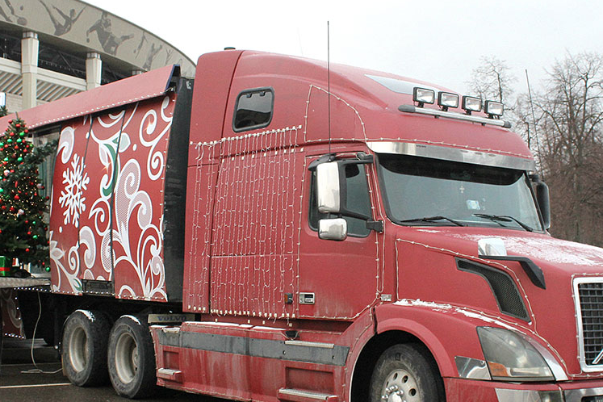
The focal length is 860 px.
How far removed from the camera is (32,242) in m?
12.4

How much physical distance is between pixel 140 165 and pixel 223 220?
1.76m

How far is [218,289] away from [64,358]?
11.7ft

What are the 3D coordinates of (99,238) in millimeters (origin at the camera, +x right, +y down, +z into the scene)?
(-2586, 481, 10984)

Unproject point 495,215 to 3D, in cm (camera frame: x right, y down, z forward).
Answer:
(174, 13, 774)

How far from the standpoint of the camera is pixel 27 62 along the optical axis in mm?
64337

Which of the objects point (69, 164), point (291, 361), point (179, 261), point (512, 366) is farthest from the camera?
point (69, 164)

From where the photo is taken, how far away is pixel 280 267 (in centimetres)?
826

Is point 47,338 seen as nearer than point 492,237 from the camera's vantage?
No

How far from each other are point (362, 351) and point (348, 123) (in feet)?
6.72

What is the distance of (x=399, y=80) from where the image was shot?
28.2 feet

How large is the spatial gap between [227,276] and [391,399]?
2604mm

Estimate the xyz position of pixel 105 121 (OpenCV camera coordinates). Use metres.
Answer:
(-2.56, -1.04, 11.19)

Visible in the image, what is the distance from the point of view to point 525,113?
1696 inches

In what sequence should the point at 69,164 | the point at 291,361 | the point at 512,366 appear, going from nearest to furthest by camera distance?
the point at 512,366
the point at 291,361
the point at 69,164

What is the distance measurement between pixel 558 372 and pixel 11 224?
8.52m

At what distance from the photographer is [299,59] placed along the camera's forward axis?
8.55 m

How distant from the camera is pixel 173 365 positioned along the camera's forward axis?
9.40m

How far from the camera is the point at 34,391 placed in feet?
35.3

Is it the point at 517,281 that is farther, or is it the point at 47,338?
the point at 47,338

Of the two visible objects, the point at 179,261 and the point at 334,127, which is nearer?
the point at 334,127

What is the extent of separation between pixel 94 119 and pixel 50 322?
10.8ft

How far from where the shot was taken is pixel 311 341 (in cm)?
782
